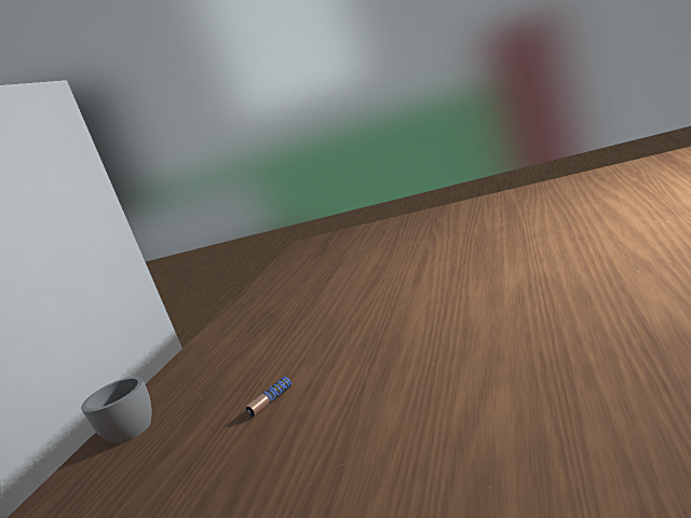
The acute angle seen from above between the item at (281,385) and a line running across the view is 50 deg.
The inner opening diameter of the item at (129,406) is 44 millimetres.
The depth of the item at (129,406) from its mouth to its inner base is 30 millimetres.
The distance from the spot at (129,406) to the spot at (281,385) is 128 millimetres.
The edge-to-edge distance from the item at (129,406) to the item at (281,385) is 96 millimetres.
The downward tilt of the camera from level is 16 deg.
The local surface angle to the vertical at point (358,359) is 90 deg.
